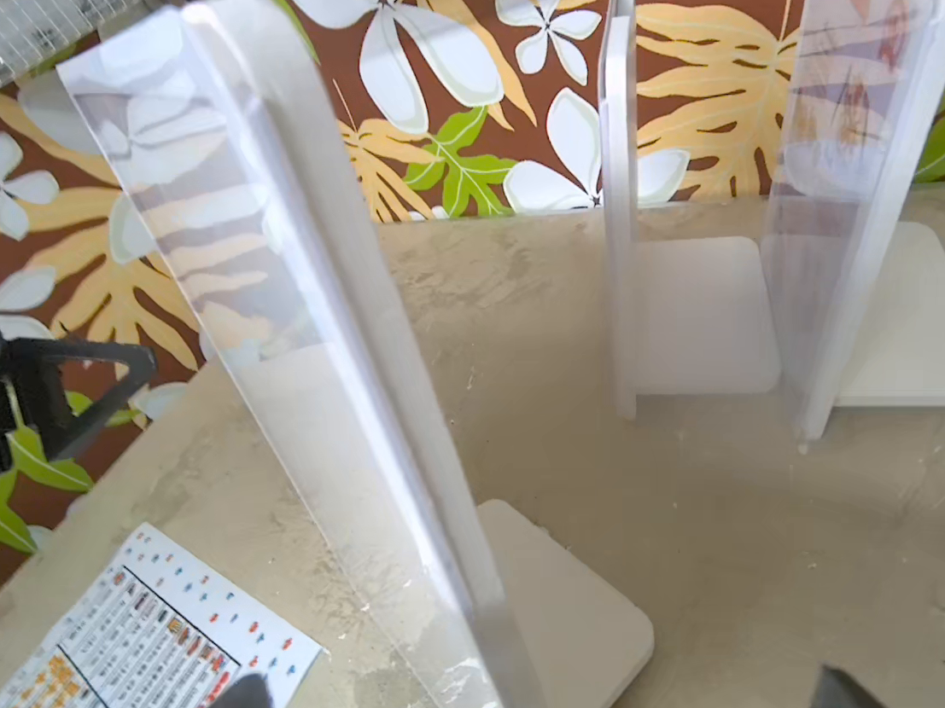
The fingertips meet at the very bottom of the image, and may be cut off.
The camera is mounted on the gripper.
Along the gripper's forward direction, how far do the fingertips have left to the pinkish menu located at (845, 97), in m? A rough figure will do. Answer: ~0.21 m
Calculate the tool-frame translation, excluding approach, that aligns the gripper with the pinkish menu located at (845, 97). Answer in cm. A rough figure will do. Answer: 13 cm to the right, then 8 cm up
